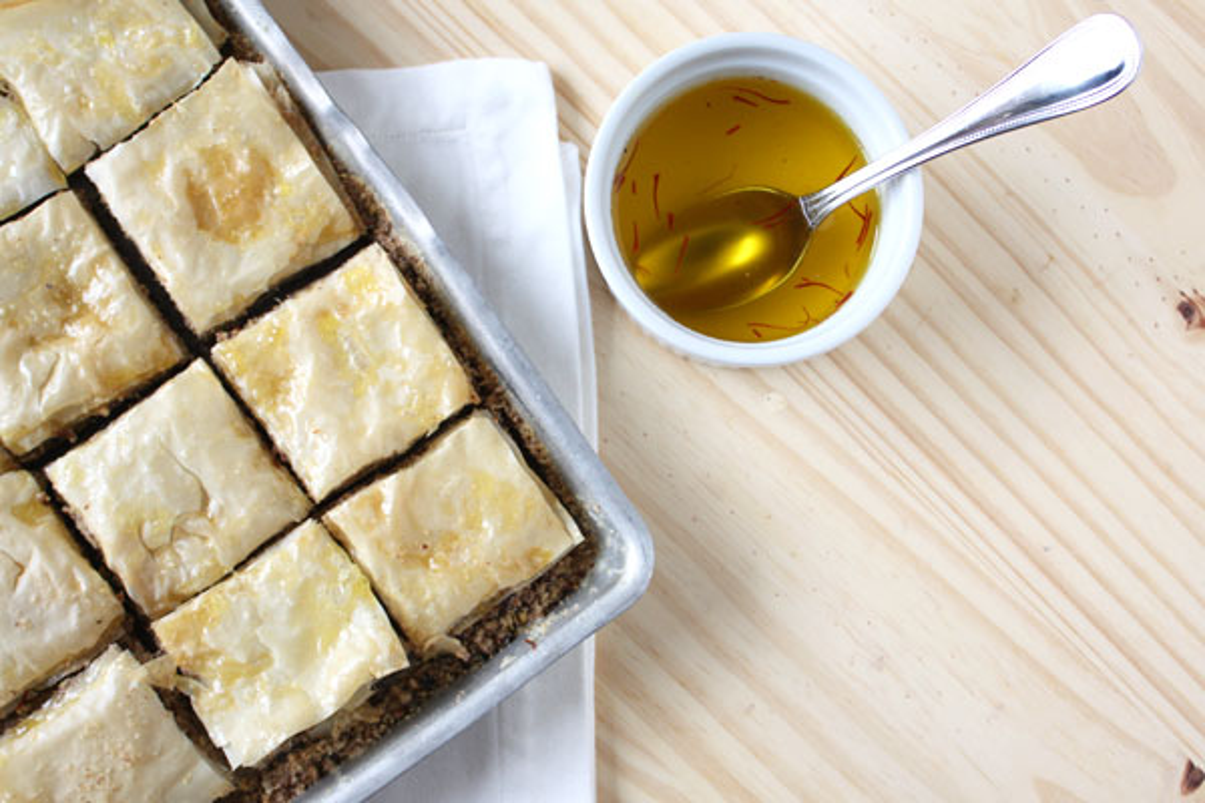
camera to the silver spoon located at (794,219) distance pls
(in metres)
Depth: 0.459 m.
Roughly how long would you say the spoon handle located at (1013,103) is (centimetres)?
It's about 9.6 cm long.
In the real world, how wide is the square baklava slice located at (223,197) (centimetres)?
It measures about 5.2 cm.
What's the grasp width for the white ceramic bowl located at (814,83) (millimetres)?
The white ceramic bowl located at (814,83): about 88 mm.
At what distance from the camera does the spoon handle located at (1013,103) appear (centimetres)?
It's about 42.7 cm away.
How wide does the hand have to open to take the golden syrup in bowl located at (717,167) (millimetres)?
It measures about 72 mm.
